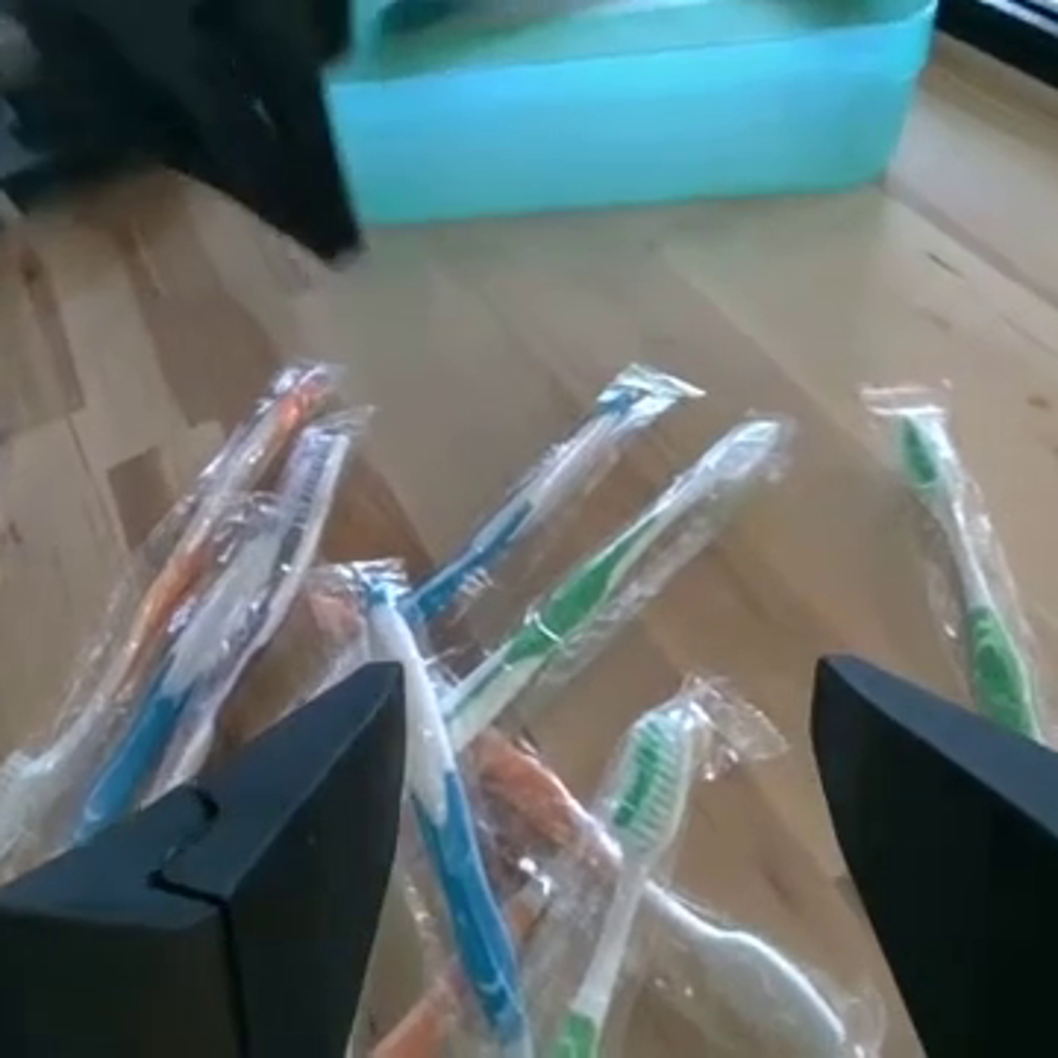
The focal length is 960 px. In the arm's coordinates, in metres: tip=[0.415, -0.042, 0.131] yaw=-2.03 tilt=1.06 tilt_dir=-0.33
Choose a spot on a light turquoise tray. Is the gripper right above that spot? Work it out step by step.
Light turquoise tray: at (645, 101)
Where the gripper would land: (721, 983)
Error right in the picture ≈ 0.012 m (measured in the arm's xy plane; from this camera angle, the point appears left of the landing spot)
Error up in the picture ≈ 0.283 m
Picture right, in the arm's axes = (cos(yaw), sin(yaw)) = (cos(-2.03), sin(-2.03)) = (-0.443, -0.896)
Picture up, in the arm's axes = (-sin(yaw), cos(yaw)) = (0.896, -0.443)
Move = error right × picture right + error up × picture up = 0.012 × (-0.443, -0.896) + 0.283 × (0.896, -0.443) = (0.248, -0.136) m
New position = tip + move = (0.415, -0.042) + (0.248, -0.136) = (0.663, -0.178) m
Length of the move = √(0.248² + (-0.136)²) = 0.283 m
Lined up (within 0.02 m)? 0.283 ≥ 0.02, so no
